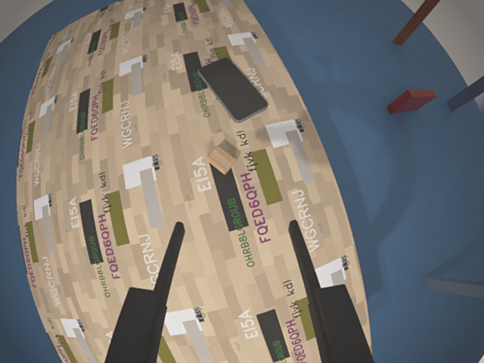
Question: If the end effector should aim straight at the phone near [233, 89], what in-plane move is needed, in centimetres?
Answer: left: 0.5, up: 7.7

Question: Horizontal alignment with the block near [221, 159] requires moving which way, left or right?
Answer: left

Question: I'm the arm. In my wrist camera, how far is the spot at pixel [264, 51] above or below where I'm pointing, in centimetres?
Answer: up: 16.1

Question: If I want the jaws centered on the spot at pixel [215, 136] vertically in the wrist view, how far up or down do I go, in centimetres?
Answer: up: 0.3

